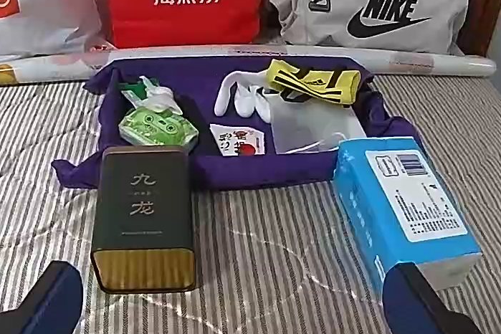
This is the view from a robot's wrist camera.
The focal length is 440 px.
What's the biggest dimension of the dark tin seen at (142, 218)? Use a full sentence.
The longest visible dimension of the dark tin seen at (142, 218) is 5.1 inches.

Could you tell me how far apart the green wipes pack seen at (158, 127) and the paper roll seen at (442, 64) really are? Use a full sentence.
The segment joining the green wipes pack seen at (158, 127) and the paper roll seen at (442, 64) has a length of 18.8 inches.

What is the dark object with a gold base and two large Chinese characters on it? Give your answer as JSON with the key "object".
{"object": "tin"}

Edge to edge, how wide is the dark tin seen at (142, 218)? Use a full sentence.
Edge to edge, the dark tin seen at (142, 218) spans 3.1 inches.

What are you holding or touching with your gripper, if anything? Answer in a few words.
Nothing, the gripper is empty.

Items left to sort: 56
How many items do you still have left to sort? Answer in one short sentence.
I have 56 items left to sort.

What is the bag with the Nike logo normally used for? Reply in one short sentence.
It is normally used for carrying things.

